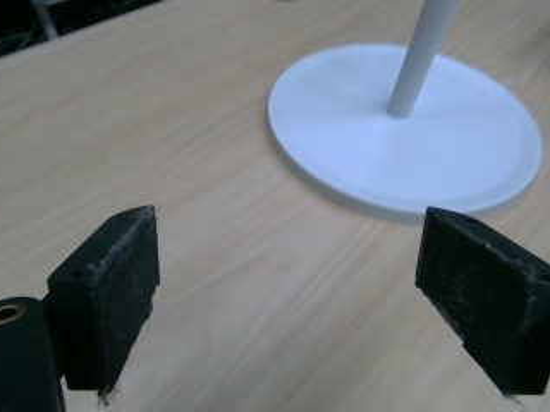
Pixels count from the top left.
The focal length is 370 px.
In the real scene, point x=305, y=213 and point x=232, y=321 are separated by 86 mm, point to point.
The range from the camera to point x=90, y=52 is 364 mm.
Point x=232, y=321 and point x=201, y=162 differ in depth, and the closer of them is point x=232, y=321.
